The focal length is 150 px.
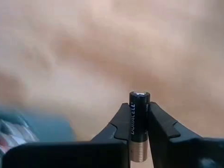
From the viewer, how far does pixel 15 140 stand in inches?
7.25

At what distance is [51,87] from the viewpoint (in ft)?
0.633

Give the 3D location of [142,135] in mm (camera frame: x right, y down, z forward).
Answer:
(19, 32, 93)

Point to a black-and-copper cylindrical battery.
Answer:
[139, 125]

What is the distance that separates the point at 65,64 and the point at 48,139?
0.094 m

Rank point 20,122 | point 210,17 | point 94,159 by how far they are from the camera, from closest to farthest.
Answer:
point 94,159, point 210,17, point 20,122

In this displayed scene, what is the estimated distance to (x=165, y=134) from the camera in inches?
2.43

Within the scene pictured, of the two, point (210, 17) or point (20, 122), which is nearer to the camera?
point (210, 17)

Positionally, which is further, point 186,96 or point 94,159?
point 186,96

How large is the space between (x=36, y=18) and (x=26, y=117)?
0.125 meters

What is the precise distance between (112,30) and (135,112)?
0.122 meters

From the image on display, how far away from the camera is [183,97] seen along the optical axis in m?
0.163

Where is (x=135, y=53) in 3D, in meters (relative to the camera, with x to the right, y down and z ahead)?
(0.027, -0.035, 0.175)

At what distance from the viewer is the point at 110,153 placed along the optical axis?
35 mm

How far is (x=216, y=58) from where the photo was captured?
158 millimetres

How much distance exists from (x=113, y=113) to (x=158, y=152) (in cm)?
11.0

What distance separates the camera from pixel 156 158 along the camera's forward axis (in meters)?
0.070

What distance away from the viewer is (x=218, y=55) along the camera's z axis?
0.517ft
